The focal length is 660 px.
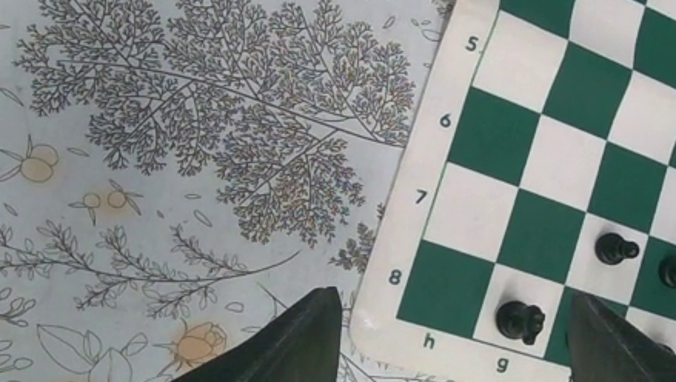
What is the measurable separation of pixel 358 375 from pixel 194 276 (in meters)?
0.08

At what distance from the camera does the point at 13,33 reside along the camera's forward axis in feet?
0.93

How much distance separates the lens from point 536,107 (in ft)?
1.00

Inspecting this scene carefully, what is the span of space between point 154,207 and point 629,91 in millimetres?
224

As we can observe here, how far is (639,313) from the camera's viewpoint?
30.6 centimetres

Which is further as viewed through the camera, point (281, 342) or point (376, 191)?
point (376, 191)

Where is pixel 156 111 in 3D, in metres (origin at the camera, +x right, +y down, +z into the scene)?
(-0.071, -0.032, 0.288)

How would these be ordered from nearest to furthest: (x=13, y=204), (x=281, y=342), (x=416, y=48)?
(x=281, y=342), (x=13, y=204), (x=416, y=48)

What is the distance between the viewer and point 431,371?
0.962 feet

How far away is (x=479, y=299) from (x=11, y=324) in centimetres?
18.8

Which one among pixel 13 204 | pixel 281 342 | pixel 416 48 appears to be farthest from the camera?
pixel 416 48

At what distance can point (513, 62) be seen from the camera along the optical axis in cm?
30.4

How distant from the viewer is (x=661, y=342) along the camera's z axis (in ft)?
1.01

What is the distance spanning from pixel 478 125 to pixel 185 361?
0.16 meters

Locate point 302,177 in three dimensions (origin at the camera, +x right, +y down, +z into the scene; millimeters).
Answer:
(-14, -5, 292)

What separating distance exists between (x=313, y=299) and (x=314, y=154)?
15.9cm

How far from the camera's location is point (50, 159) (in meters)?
0.28

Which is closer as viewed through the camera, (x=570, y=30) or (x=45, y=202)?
(x=45, y=202)

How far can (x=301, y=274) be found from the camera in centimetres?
29.0

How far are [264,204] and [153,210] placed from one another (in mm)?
43

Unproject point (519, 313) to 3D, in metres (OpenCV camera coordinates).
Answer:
(0.081, 0.054, 0.284)

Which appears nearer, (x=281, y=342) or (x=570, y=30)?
(x=281, y=342)

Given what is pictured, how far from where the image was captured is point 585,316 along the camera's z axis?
12.4 centimetres
